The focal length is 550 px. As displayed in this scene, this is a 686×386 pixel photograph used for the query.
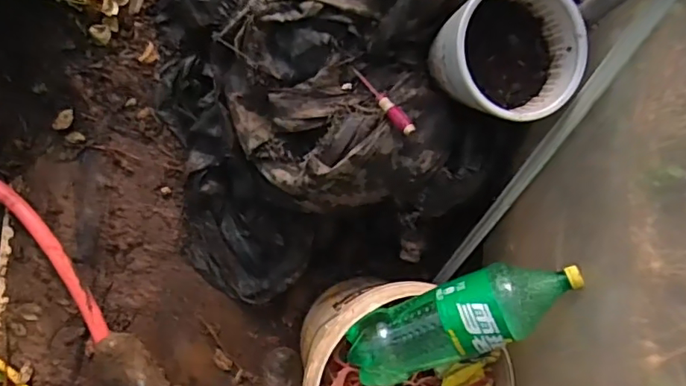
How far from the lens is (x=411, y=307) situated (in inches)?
30.10

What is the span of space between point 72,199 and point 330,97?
547 mm

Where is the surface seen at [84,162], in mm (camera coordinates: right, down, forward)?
(-497, -58, 1048)

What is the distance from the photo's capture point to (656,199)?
1.283 m

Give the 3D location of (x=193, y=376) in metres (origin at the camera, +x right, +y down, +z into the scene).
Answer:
(-0.293, 0.360, 1.067)

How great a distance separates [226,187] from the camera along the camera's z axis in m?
1.073

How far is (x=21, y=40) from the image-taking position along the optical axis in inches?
38.94

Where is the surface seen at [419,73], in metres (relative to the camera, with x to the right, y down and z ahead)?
(0.117, -0.183, 0.844)

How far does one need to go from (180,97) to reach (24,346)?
0.555 m

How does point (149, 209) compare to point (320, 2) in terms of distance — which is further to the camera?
point (149, 209)

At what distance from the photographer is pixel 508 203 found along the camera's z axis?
0.905 m

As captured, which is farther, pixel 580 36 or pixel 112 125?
pixel 112 125

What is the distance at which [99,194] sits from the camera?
1.054 metres

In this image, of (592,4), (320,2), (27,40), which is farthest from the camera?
(27,40)

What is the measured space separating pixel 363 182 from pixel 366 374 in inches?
10.97

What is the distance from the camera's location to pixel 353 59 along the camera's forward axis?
0.866 metres

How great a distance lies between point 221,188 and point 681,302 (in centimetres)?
103.9

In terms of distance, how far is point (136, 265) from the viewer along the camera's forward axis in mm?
1071

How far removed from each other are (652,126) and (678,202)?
0.351 meters

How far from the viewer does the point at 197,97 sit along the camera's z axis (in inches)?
41.72

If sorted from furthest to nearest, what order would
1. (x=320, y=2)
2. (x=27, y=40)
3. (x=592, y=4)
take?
1. (x=27, y=40)
2. (x=320, y=2)
3. (x=592, y=4)

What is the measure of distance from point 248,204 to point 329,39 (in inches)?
15.35

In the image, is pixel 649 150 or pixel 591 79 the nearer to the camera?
pixel 591 79
